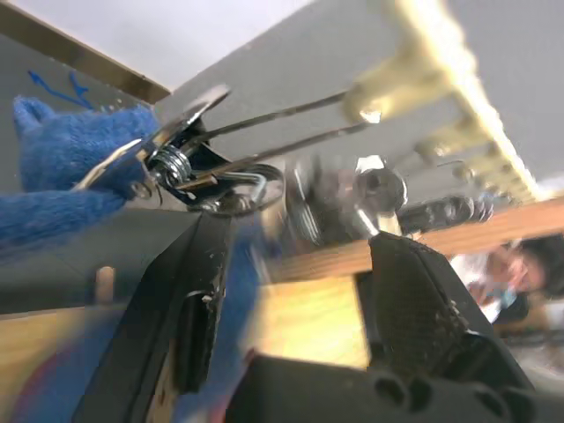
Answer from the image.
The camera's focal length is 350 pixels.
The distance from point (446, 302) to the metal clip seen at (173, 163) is 0.09 metres.
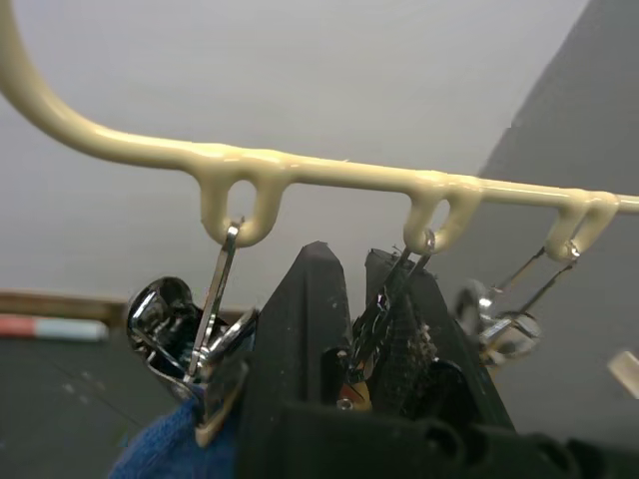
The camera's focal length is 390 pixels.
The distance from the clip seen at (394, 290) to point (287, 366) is 0.03 metres.
